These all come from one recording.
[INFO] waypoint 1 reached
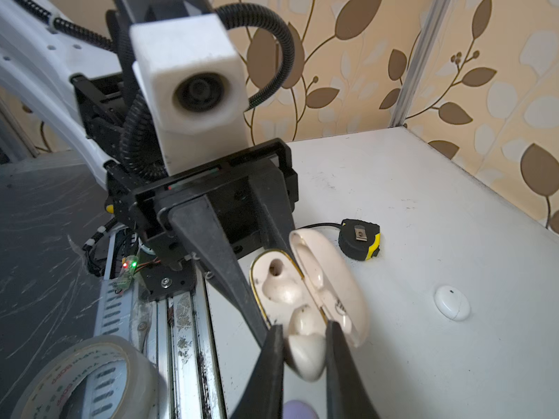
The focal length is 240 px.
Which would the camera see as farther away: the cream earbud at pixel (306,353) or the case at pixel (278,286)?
The case is the more distant one.

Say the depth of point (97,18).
45.1 centimeters.

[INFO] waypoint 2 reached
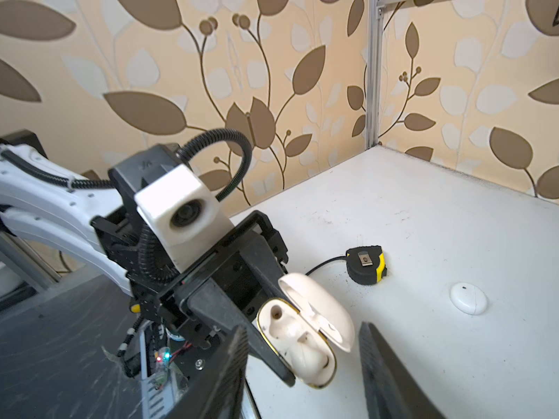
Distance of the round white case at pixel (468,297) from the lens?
It's 34.5 centimeters away.

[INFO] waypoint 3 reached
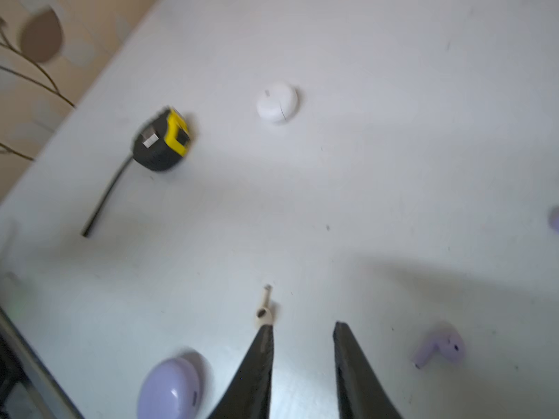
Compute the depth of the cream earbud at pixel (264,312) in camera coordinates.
Its depth is about 20.0 centimeters.

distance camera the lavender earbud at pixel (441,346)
I'd say 14.0 centimeters.

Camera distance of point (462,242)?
Point (462,242) sits about 15.7 centimeters away.

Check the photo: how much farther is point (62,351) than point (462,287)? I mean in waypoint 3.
13.1 centimeters more distance.

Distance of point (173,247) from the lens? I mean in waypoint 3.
Point (173,247) sits about 27.1 centimeters away.

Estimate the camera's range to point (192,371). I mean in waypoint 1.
Approximately 29.3 centimeters.

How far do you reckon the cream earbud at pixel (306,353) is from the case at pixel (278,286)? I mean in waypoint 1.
It's about 3.6 centimeters.

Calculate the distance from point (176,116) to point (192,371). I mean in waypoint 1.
Looks like 29.6 centimeters.

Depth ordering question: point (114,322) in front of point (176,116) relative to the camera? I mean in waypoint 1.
No

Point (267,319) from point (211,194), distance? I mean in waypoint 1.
About 7.1 centimeters, straight-line.

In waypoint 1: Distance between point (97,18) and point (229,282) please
The distance is about 56.9 centimeters.

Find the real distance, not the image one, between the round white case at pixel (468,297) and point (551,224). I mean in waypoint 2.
It comes to 30.2 centimeters.

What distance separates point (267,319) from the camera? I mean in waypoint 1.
10.8 centimeters or so.

